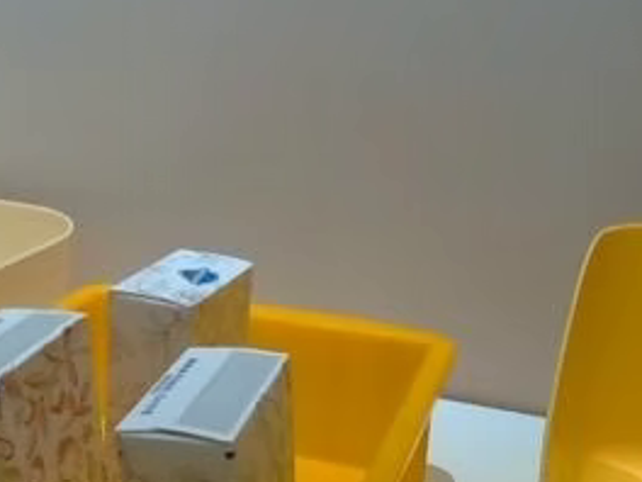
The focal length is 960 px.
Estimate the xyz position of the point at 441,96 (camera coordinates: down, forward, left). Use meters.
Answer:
(-0.070, 0.486, -0.058)

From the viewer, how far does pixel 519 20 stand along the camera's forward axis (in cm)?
46.6

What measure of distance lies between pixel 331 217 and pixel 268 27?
0.339 ft

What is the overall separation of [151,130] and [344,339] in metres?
0.19

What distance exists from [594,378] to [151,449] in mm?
246

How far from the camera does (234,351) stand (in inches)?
11.96

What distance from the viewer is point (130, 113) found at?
1.772 ft

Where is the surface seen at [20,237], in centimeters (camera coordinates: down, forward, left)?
(-0.2, 56.0, 17.9)

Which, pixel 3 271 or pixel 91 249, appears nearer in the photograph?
pixel 3 271

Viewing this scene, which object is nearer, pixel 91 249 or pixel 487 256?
pixel 487 256

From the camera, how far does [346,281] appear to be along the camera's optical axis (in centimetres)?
52.8

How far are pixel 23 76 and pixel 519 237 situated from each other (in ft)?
0.97

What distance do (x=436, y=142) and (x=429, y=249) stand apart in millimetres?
56

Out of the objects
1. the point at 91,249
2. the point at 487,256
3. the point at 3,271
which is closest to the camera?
the point at 3,271

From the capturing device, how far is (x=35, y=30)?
0.55m

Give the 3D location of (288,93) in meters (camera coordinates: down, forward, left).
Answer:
(-0.076, 0.509, 0.018)

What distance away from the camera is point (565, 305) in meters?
0.49

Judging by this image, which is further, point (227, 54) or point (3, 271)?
point (227, 54)

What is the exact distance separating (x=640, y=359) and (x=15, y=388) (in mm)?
284

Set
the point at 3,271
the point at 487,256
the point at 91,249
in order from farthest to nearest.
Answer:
1. the point at 91,249
2. the point at 487,256
3. the point at 3,271

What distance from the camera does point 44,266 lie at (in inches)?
19.29

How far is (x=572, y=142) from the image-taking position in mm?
473

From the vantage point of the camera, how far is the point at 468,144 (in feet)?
1.60
